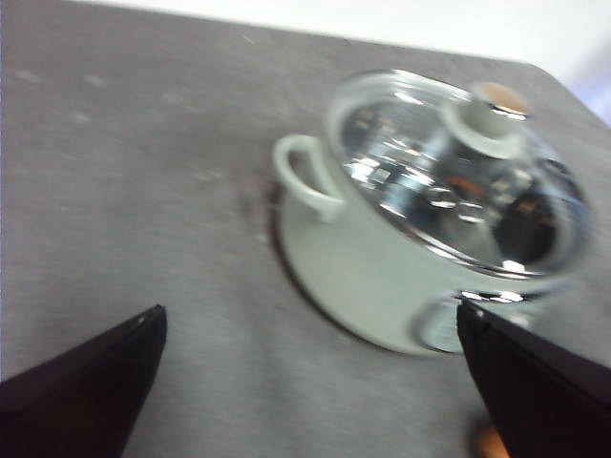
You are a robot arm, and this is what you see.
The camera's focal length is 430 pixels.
- Is the pot seen at column 372, row 277 located on the left relative to the gripper in this image?
(A) Yes
(B) No
- (B) No
- Say the depth of the pot seen at column 372, row 277.
(A) 0.07 m
(B) 0.65 m
(C) 0.14 m
(D) 0.31 m
- (D) 0.31 m
